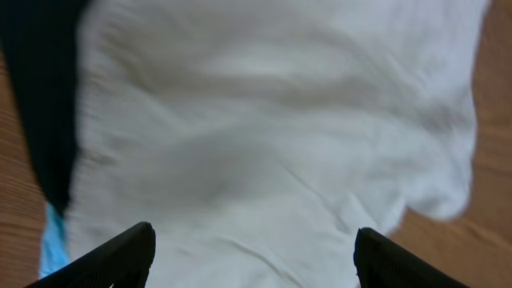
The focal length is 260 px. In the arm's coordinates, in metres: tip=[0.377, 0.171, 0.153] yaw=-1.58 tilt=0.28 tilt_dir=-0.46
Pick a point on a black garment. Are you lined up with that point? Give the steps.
Black garment: pixel (40, 21)
Spot straight below the gripper: (235, 148)
Gap right in the picture ≈ -0.150 m
Gap up in the picture ≈ 0.104 m
Picture right, in the arm's axes = (cos(yaw), sin(yaw)) = (cos(-1.58), sin(-1.58)) = (-0.009, -1.000)
Picture up, in the arm's axes = (-sin(yaw), cos(yaw)) = (1.000, -0.009)
Move = gap right × picture right + gap up × picture up = -0.150 × (-0.009, -1.000) + 0.104 × (1.000, -0.009) = (0.105, 0.149) m
Target = tip + move = (0.377, 0.171) + (0.105, 0.149) = (0.482, 0.320) m
Length of the move = √(0.105² + 0.149²) = 0.182 m
Lined up (within 0.02 m)? 0.182 ≥ 0.02, so no
